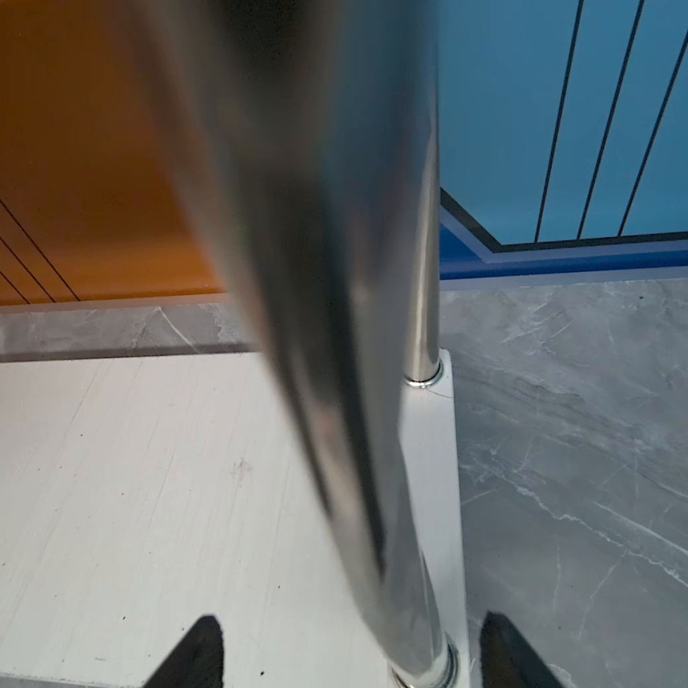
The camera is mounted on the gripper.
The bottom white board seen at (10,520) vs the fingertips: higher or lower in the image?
Higher.

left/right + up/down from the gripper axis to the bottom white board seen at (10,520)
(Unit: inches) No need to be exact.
8 in left / 4 in down.

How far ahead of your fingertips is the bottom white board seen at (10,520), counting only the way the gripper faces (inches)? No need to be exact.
Approx. 6 in.

